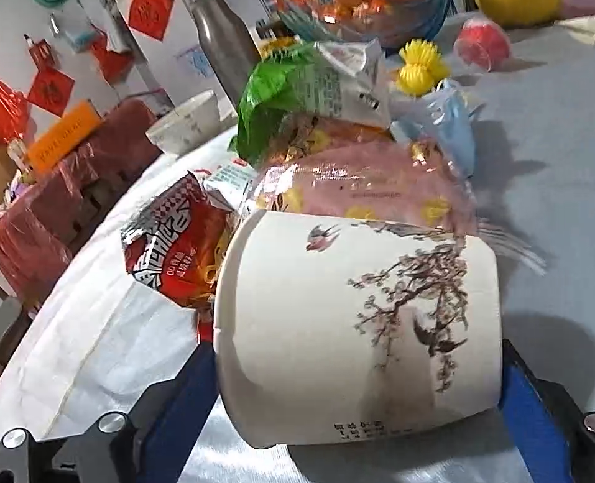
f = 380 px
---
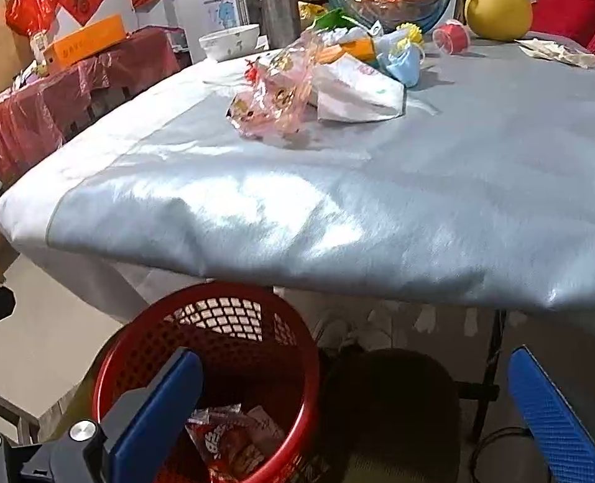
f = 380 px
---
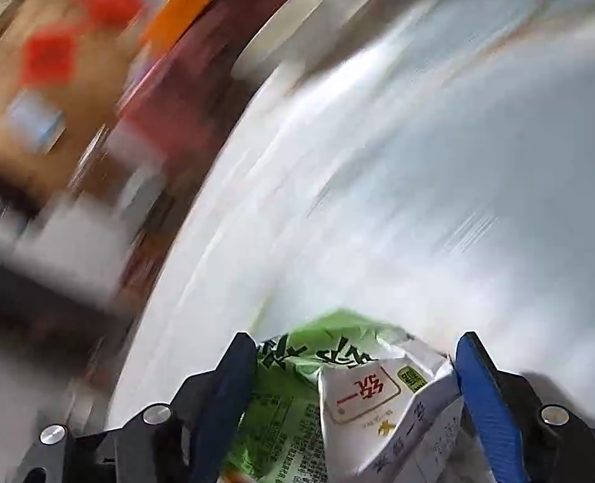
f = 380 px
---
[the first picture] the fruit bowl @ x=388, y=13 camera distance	0.404 m
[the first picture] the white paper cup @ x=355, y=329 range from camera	0.100 m
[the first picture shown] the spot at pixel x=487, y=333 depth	0.090 m
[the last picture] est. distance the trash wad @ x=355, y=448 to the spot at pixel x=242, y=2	1.700 m
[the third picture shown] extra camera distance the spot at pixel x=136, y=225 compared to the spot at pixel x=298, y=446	1.799 m
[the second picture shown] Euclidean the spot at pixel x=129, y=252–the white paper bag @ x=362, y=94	0.237 m
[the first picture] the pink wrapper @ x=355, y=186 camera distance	0.142 m
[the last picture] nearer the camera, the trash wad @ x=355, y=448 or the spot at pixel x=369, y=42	the trash wad @ x=355, y=448
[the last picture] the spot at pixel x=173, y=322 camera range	0.322 m
